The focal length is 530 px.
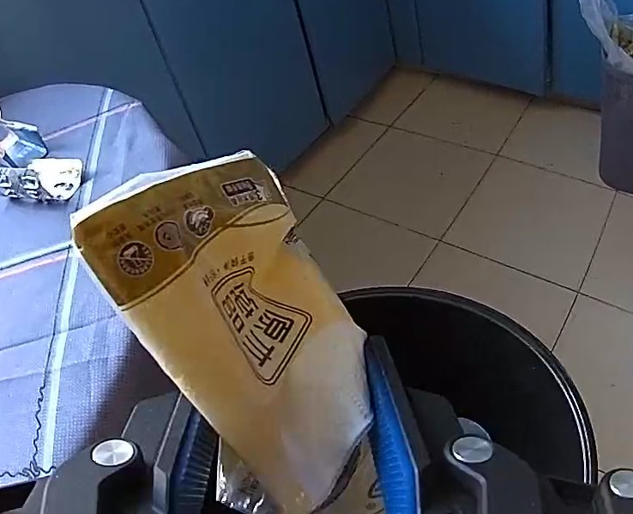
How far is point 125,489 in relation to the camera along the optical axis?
0.072m

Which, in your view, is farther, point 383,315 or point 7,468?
point 383,315

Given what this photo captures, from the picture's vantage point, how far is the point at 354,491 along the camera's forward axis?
10.9 cm

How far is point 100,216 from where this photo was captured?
0.080 meters

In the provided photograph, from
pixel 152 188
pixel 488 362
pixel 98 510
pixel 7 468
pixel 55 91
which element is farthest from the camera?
pixel 55 91

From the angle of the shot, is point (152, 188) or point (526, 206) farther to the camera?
point (526, 206)

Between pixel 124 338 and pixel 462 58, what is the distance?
130.6cm

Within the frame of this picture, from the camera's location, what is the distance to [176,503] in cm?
7.2

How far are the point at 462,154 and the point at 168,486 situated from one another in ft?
3.990

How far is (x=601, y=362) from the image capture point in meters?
0.783

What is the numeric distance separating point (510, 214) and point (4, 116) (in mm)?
933

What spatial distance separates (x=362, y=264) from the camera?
3.432 ft

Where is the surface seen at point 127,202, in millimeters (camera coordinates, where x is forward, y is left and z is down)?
(84, 32, -9)

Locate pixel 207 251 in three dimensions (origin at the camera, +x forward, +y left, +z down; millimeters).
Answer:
(93, 19, -1)

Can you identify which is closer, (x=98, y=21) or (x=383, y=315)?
(x=383, y=315)

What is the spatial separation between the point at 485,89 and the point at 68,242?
4.260 feet

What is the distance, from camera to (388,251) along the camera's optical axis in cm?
105.2

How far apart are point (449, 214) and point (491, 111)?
39.5 cm

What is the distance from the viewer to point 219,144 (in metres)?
1.041

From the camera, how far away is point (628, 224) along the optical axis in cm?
94.9

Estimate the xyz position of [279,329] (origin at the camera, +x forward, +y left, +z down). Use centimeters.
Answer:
(9.9, 0.7, 1.4)

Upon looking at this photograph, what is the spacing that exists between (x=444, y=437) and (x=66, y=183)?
0.332 meters

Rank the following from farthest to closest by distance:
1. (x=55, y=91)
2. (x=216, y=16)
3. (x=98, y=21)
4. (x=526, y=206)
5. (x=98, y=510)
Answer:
(x=526, y=206), (x=216, y=16), (x=98, y=21), (x=55, y=91), (x=98, y=510)
